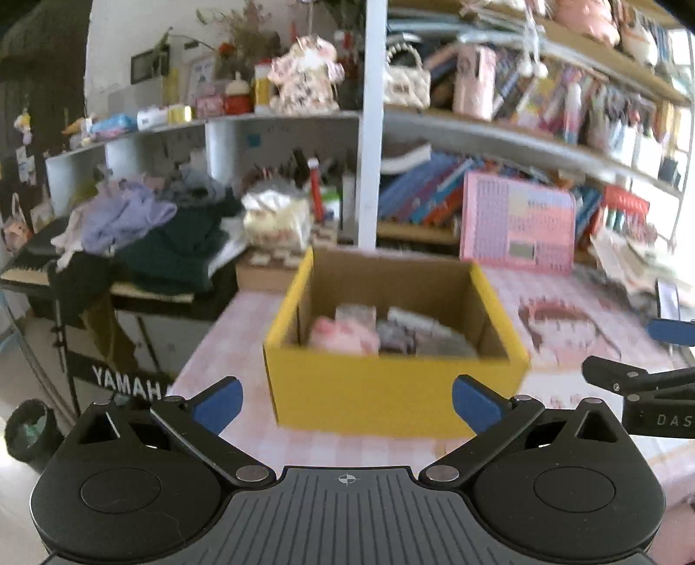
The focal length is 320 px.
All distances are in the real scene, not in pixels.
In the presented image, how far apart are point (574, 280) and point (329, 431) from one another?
72.5 cm

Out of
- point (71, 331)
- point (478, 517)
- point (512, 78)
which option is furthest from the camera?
point (71, 331)

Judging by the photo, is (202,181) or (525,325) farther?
(202,181)

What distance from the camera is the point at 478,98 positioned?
0.54 metres

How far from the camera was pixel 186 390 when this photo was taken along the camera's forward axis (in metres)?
0.36

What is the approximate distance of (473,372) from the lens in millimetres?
264

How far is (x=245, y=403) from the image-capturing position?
0.35 metres

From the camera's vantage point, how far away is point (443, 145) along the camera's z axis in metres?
0.84

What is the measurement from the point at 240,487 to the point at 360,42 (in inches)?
30.98

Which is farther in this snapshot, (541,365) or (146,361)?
(146,361)

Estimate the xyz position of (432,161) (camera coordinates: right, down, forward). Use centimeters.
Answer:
(20.2, -33.5, 71.5)

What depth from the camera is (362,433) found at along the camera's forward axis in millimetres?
322

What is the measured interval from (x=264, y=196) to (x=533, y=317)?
0.56m

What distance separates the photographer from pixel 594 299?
1.996 ft

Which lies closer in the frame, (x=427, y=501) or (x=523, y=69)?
(x=427, y=501)

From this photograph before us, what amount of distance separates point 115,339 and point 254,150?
27.61 inches

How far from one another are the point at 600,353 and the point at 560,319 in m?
0.11

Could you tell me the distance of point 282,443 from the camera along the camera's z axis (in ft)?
1.03

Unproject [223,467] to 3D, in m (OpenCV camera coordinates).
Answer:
(-0.027, 0.037, 0.060)

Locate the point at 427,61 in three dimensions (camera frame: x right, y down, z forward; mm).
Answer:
(175, -529, 563)

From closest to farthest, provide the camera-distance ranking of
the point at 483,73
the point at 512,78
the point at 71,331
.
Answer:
the point at 483,73 < the point at 512,78 < the point at 71,331

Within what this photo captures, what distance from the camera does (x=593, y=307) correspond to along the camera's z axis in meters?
0.58

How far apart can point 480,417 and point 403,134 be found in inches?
36.08
